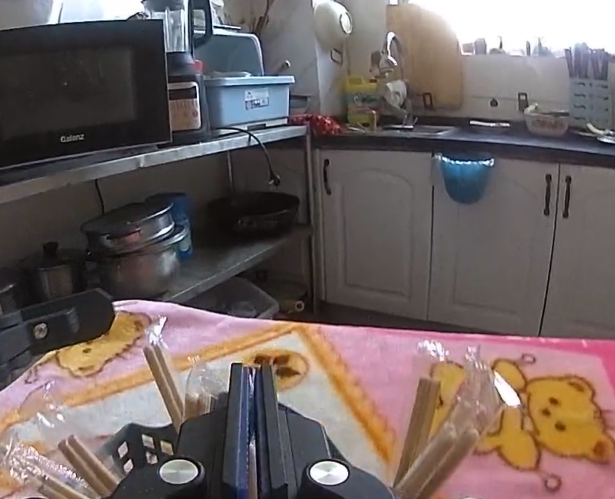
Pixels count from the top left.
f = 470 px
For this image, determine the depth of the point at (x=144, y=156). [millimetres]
951 mm
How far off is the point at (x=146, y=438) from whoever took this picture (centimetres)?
25.3 cm
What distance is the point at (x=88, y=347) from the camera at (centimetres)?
58.0 cm
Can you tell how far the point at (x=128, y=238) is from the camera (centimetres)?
98.0 cm
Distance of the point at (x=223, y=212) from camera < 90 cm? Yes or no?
no
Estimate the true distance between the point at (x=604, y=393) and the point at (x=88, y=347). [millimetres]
654 mm
